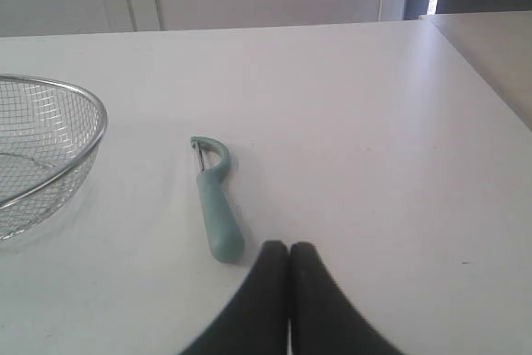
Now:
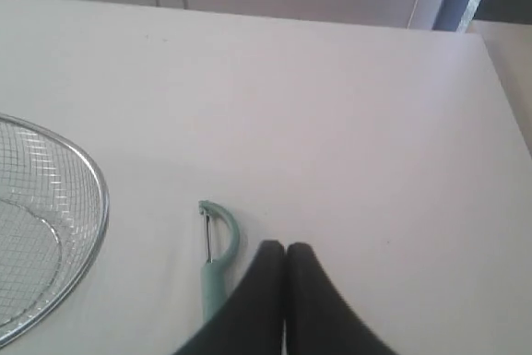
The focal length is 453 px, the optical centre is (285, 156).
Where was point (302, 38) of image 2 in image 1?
[277, 37]
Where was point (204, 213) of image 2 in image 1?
[196, 145]
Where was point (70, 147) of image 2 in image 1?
[71, 83]
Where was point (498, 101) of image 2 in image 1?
[455, 59]
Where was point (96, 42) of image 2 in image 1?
[93, 53]
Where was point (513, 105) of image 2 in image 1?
[469, 61]
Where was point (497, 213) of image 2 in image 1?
[467, 124]
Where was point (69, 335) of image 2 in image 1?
[69, 235]
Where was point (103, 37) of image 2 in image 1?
[99, 50]
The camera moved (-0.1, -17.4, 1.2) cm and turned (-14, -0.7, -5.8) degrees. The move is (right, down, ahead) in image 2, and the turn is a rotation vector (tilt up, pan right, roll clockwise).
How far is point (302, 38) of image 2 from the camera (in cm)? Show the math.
In image 1: (277, 37)
Lens distortion: small
Corrected for the turn = (277, 37) rotated by (14, 0.7, 5.8) degrees = (301, -92)
Parallax in y = -92 - 38 = -130 px
Pixels from centre = -92 - 156 = -248 px
Depth = (focal length * move down - pixels from centre * move ahead) / parallax = (453 * (-17.4) - (-248) * 1.2) / (-130) = (-7882.2 - (-297.6)) / (-130) = -7584.6 / (-130) = 58.3 cm
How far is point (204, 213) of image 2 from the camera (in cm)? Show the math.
In image 1: (196, 145)
Lens distortion: small
Corrected for the turn = (196, 145) rotated by (14, 0.7, 5.8) degrees = (206, 22)
Parallax in y = 22 - 213 = -191 px
Pixels from centre = 22 - 156 = -134 px
Depth = (focal length * move down - pixels from centre * move ahead) / parallax = (453 * (-17.4) - (-134) * 1.2) / (-191) = (-7882.2 - (-160.8)) / (-191) = -7721.4 / (-191) = 40.4 cm
